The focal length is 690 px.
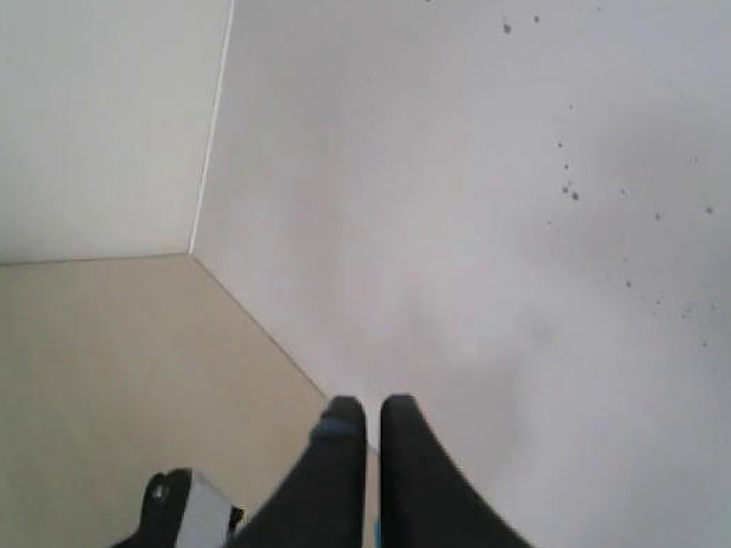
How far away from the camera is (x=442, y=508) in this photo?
81mm

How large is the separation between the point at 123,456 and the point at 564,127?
0.44m

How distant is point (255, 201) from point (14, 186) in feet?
0.84

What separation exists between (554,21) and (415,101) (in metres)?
0.14

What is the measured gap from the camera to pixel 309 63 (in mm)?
673

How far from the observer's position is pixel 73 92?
746 millimetres

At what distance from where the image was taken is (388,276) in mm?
629

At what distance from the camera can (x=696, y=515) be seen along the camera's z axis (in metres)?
0.43

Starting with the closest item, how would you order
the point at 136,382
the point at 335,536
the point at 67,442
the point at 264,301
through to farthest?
the point at 335,536 → the point at 67,442 → the point at 136,382 → the point at 264,301

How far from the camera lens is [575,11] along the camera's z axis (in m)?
0.44

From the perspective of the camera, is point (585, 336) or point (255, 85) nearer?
point (585, 336)

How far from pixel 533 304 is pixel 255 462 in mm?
290

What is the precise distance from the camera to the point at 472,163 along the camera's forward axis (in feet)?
1.74

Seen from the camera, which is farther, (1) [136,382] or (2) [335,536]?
(1) [136,382]

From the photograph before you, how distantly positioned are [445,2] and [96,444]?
0.46m

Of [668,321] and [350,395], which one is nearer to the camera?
[668,321]

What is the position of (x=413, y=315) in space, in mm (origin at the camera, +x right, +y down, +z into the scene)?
(43, 37, 611)

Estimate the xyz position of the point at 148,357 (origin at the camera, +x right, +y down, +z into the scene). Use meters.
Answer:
(-0.224, 0.086, 0.721)

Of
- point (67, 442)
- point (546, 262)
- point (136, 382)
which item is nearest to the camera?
point (546, 262)

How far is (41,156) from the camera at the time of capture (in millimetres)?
763

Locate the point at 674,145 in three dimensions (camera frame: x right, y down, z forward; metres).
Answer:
(0.182, -0.076, 0.403)

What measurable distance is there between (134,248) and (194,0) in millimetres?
311

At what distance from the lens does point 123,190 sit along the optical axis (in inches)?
33.05
